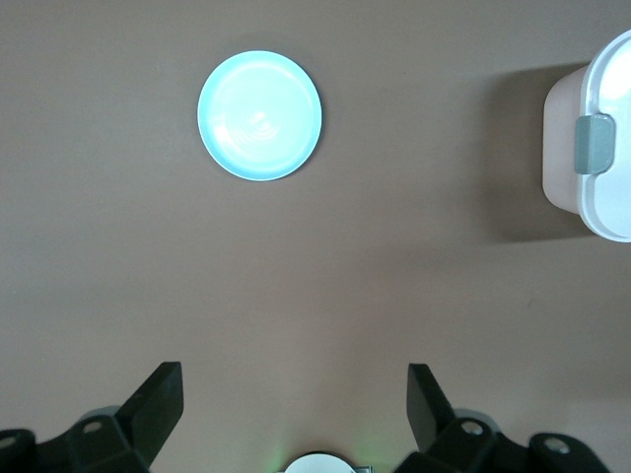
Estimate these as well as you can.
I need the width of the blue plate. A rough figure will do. 18 cm
